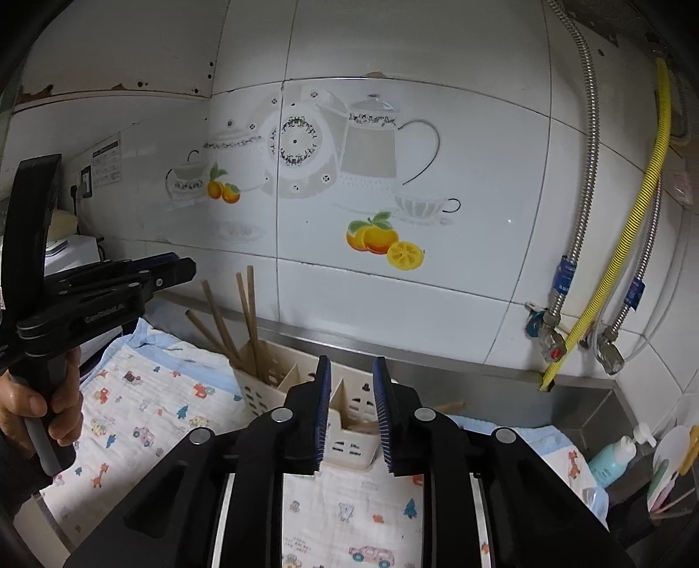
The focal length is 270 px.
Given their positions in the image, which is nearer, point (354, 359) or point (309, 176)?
point (309, 176)

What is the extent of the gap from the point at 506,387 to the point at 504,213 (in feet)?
0.857

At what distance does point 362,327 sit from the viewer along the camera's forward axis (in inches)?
15.58

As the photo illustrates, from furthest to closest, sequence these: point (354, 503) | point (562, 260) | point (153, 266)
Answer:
1. point (354, 503)
2. point (562, 260)
3. point (153, 266)

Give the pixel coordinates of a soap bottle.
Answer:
[616, 459]

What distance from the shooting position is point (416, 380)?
0.383 metres

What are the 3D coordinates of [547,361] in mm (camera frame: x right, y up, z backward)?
(250, -80, -264)

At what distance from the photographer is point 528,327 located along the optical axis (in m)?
0.321

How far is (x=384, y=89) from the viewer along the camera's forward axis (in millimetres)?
240

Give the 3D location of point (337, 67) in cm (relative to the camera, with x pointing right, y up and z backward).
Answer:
(-1.3, 27.6, -23.6)

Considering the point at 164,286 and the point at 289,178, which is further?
the point at 289,178

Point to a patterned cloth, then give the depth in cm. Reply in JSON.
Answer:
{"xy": [144, 420], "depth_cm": 32.3}

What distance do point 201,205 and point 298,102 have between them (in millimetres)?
220

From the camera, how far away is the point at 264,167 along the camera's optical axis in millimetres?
317

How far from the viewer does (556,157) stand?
0.715 feet

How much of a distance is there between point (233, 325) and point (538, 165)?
1.654 ft

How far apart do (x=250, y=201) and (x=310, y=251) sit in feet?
0.374

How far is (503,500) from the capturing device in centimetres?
4.3

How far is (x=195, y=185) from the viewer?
13.87 inches
